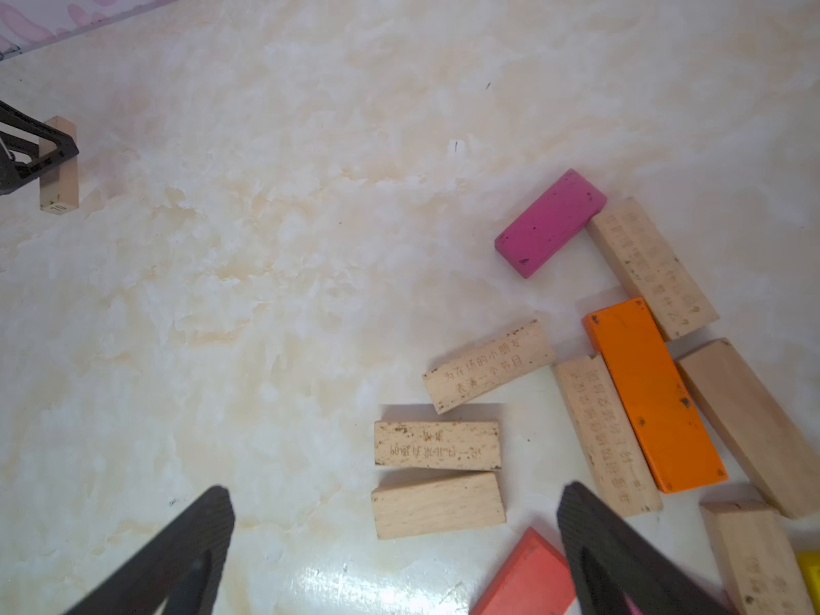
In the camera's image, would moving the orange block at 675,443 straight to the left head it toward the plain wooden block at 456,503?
yes
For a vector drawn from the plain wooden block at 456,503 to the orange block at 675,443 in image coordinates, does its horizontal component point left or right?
right
